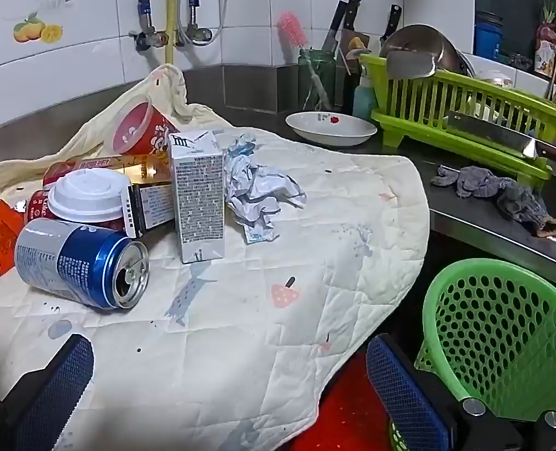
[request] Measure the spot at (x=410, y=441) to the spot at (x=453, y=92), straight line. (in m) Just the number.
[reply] 0.604
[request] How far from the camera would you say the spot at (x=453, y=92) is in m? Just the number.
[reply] 0.515
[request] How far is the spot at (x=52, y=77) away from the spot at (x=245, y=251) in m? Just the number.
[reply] 0.498
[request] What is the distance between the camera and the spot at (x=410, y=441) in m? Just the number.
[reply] 0.074
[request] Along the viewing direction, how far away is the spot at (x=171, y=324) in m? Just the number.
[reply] 0.241
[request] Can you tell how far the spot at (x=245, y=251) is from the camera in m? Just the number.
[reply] 0.322
